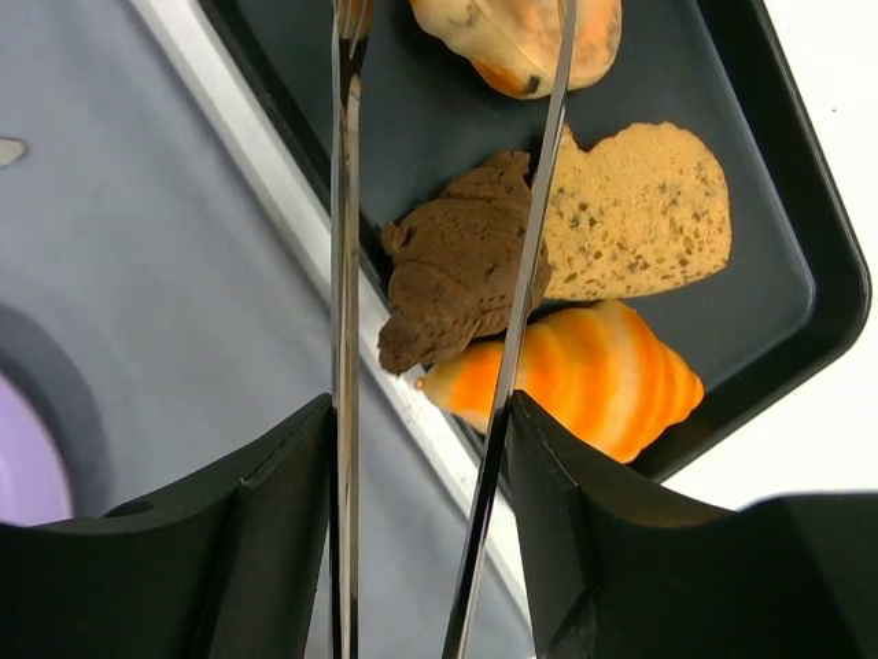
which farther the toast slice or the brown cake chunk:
the toast slice
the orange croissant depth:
0.240 m
